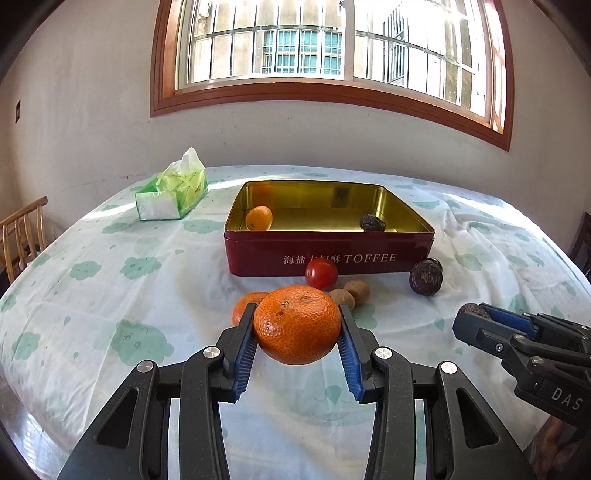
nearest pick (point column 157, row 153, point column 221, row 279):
point column 221, row 279
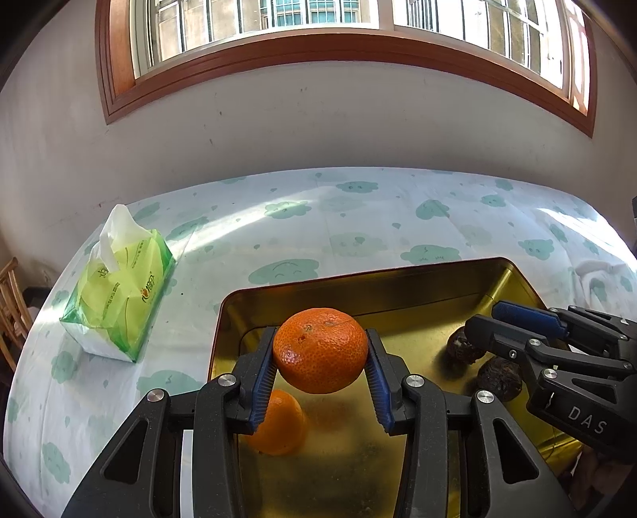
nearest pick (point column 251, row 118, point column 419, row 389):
point column 419, row 389
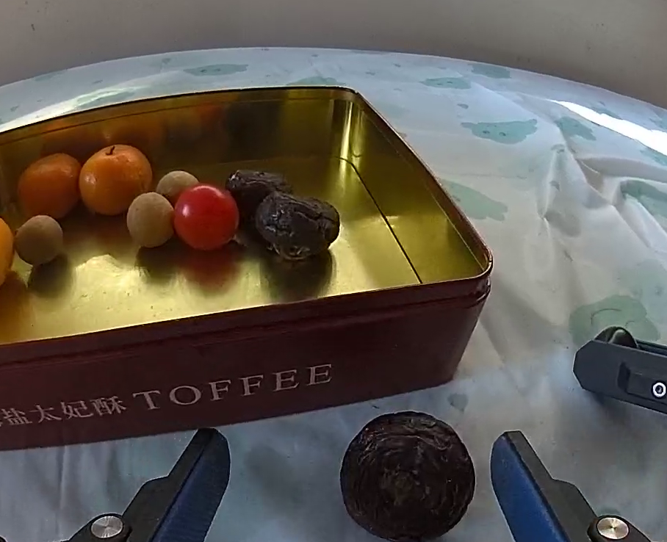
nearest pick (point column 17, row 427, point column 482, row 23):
point column 17, row 427
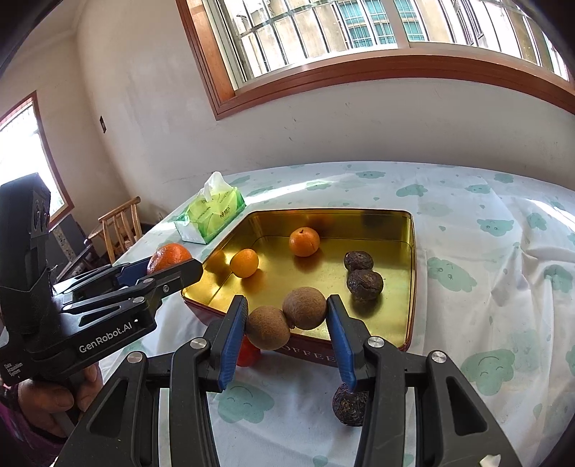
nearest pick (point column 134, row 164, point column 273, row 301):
point column 273, row 301
